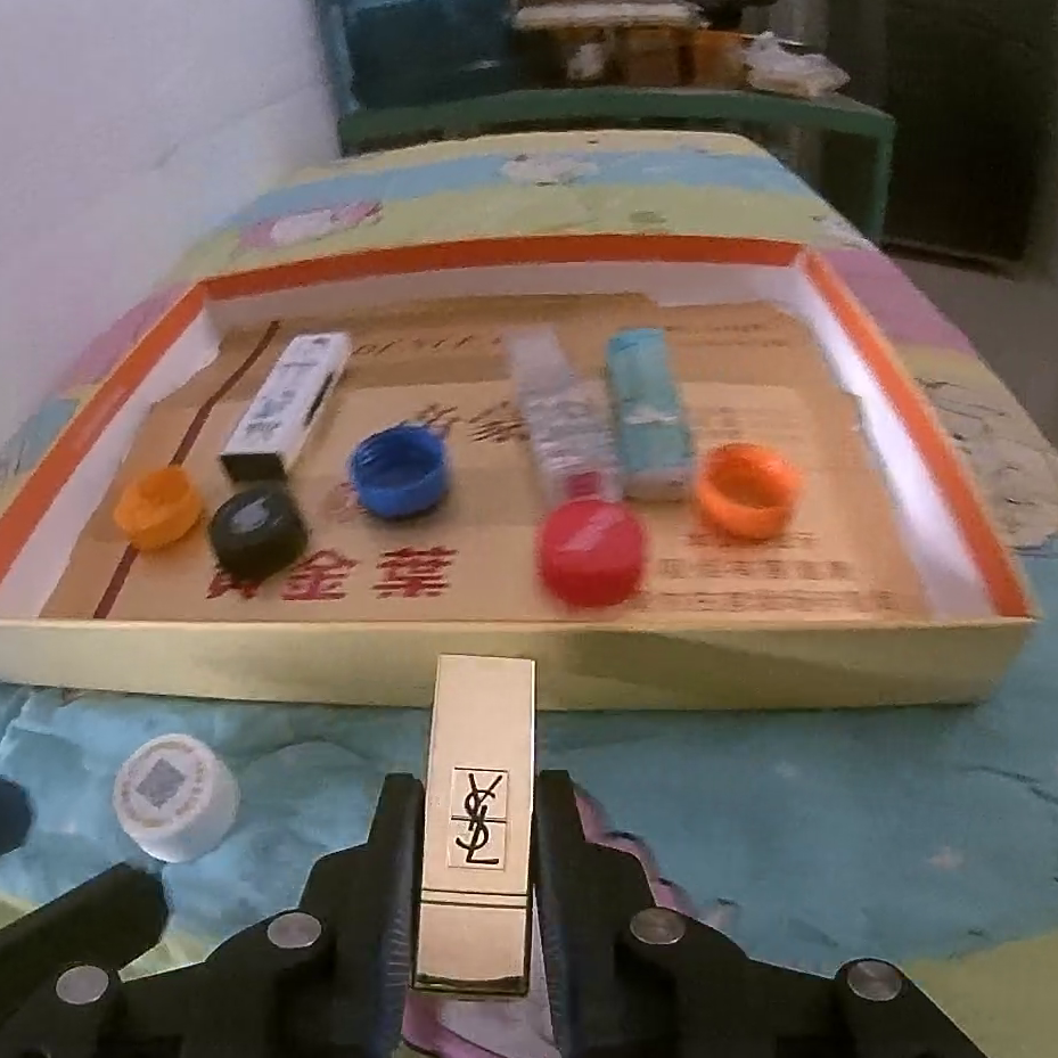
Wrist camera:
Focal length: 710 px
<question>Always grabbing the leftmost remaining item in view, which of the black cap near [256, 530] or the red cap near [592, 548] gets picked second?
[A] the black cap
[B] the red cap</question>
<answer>B</answer>
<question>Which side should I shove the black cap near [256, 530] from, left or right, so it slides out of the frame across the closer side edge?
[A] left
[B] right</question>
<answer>B</answer>
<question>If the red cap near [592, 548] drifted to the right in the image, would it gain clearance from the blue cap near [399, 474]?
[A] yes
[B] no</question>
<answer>A</answer>
